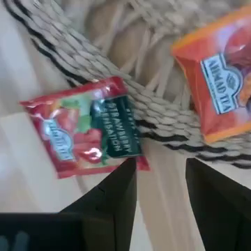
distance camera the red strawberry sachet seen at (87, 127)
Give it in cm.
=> Around 15.3 centimetres.
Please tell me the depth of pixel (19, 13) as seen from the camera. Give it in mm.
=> Around 141 millimetres.
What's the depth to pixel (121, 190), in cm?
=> Around 7.1 centimetres.
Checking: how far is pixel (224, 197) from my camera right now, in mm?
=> Around 65 millimetres.
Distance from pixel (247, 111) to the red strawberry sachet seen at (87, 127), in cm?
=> Around 9.9 centimetres.
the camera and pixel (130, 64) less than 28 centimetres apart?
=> Yes.
